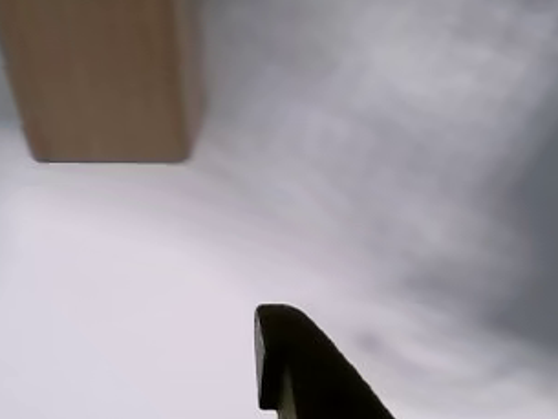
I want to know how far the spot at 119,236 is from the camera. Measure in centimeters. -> 17.3 cm.
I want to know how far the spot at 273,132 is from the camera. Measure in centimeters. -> 15.9 cm.
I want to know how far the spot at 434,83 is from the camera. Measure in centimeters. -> 15.2 cm.
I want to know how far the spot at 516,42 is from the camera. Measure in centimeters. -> 14.8 cm.
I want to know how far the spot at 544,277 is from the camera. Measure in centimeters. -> 16.4 cm.
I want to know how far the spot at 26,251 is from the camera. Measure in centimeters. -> 17.8 cm.
